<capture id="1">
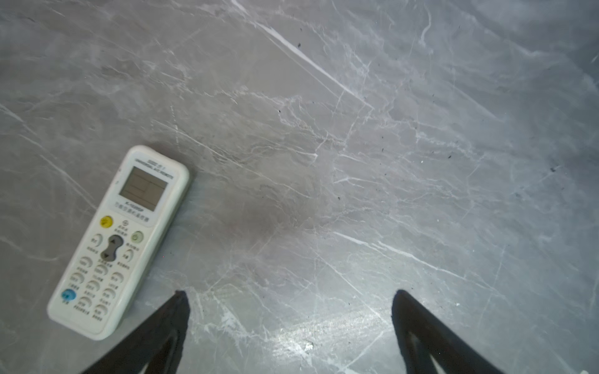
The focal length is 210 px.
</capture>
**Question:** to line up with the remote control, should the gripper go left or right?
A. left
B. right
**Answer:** A

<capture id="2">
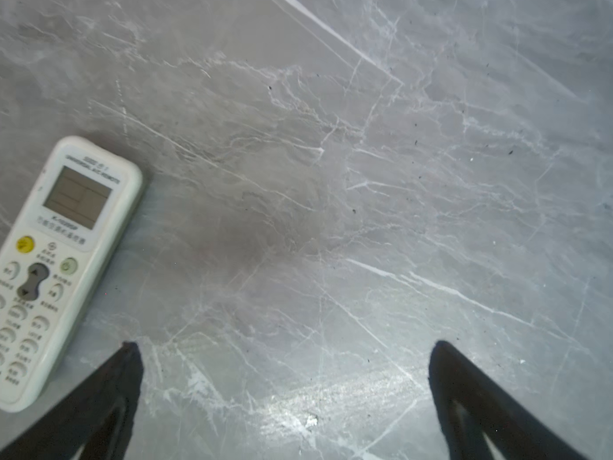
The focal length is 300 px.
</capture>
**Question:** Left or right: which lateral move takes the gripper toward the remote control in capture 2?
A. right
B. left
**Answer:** B

